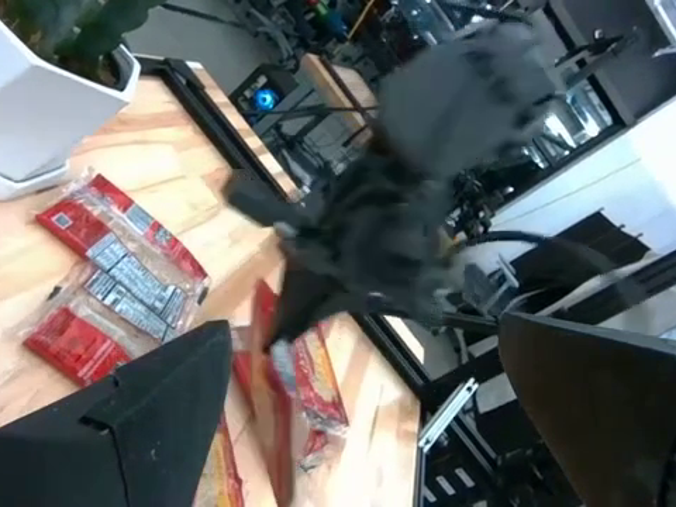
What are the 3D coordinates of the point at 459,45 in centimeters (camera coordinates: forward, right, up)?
(24.2, 6.4, 10.9)

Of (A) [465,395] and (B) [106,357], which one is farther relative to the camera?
(A) [465,395]

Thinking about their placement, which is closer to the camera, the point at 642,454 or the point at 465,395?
the point at 642,454

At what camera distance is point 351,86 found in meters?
2.255

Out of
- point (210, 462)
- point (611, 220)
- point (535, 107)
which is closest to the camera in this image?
point (535, 107)

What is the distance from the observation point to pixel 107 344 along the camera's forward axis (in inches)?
14.40

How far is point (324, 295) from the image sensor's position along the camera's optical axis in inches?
12.32

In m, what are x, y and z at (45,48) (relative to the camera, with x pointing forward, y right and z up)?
(0.324, -0.213, 0.150)

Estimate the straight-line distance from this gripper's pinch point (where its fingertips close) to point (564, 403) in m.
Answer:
0.044

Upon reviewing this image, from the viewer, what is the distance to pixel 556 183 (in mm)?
4862

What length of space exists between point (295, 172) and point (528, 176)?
3.327 metres

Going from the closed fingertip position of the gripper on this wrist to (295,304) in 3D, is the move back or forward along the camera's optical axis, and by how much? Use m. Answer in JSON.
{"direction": "forward", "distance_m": 0.211}

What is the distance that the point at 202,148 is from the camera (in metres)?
0.720

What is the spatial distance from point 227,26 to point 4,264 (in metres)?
4.317

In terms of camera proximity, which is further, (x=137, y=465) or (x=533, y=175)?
(x=533, y=175)

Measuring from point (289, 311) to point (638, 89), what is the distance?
5.550 m

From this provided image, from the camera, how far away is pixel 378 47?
13.405 feet

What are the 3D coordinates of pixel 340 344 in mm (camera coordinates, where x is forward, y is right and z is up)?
(725, 3, -144)

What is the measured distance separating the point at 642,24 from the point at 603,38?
3.084 metres

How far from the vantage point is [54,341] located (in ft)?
1.085

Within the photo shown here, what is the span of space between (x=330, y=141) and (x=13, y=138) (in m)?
2.797

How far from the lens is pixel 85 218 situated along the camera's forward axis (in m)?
0.418

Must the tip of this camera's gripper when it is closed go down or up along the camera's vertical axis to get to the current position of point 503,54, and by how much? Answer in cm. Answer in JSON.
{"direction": "up", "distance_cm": 12.4}

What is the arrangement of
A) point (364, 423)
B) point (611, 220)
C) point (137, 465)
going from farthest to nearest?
point (611, 220) → point (364, 423) → point (137, 465)

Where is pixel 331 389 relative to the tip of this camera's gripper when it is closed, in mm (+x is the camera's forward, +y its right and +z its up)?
(491, -15, -159)

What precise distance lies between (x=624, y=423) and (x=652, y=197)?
5.331 meters

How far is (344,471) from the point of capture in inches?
21.70
